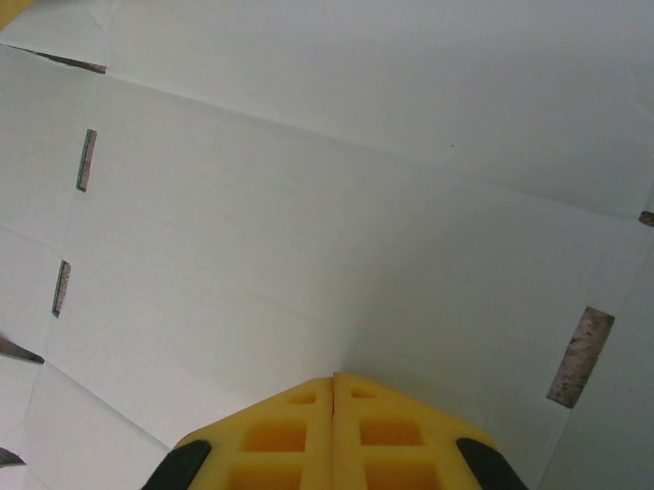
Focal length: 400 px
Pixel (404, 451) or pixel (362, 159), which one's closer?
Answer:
pixel (404, 451)
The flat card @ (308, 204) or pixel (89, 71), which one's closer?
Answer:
the flat card @ (308, 204)
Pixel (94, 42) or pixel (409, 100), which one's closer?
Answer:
pixel (409, 100)
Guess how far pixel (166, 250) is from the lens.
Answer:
11.6 centimeters
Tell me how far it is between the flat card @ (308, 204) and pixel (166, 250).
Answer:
4.8 centimeters
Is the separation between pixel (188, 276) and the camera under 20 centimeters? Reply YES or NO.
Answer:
YES
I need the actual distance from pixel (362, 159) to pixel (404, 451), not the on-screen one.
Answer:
6.1 centimeters
